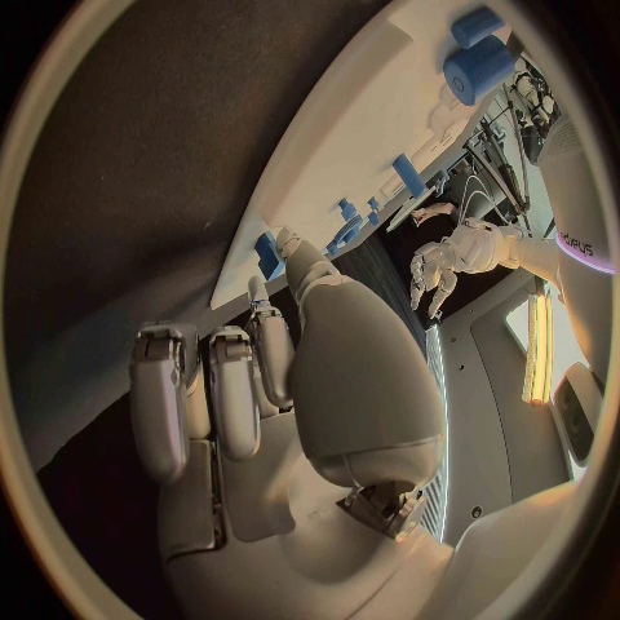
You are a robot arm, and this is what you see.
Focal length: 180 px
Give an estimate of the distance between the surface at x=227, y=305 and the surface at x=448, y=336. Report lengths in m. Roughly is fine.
3.07 metres
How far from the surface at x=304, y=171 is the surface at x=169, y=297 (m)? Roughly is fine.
0.12 metres
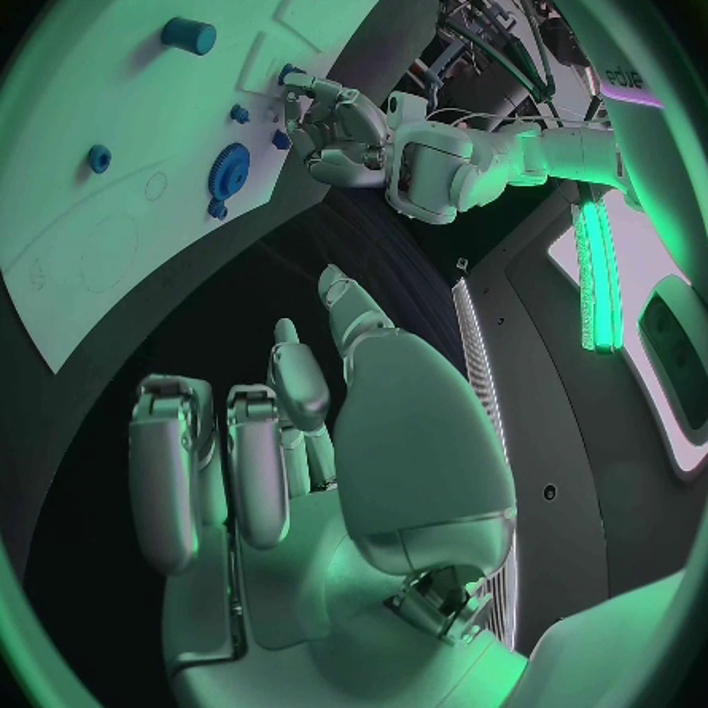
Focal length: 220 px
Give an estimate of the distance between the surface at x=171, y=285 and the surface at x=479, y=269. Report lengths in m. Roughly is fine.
3.22 metres
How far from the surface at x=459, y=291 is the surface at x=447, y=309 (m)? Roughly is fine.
0.48 metres
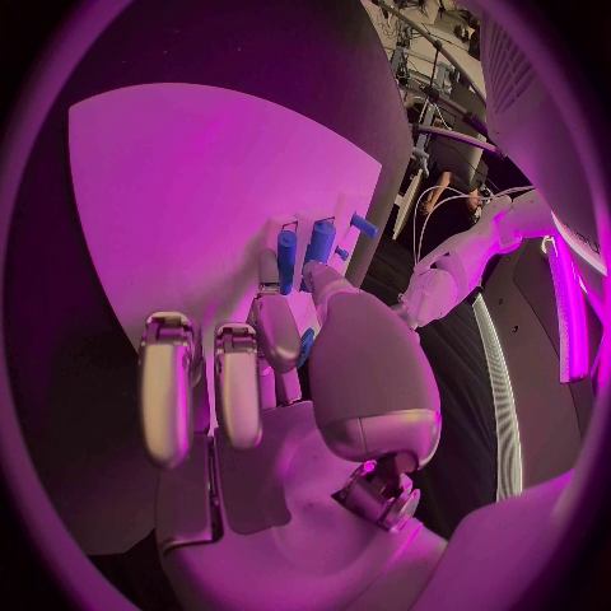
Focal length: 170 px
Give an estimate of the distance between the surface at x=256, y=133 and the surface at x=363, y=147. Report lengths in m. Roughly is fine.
0.17 metres
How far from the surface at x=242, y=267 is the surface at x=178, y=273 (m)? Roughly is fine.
0.05 metres
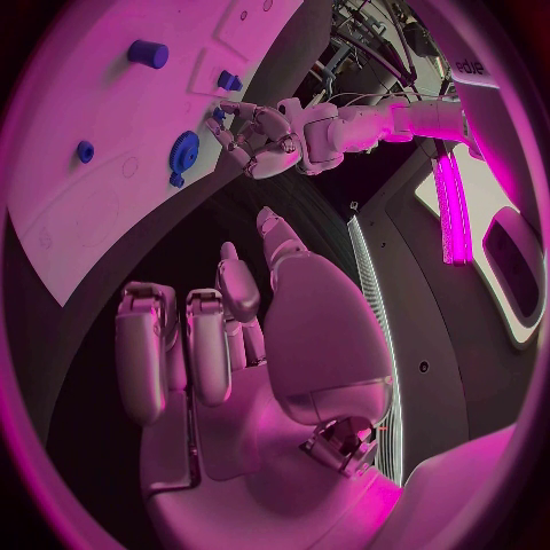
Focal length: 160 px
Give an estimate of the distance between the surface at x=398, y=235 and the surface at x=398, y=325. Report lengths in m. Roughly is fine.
1.05 metres
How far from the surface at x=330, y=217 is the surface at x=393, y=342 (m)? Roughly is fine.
1.78 metres
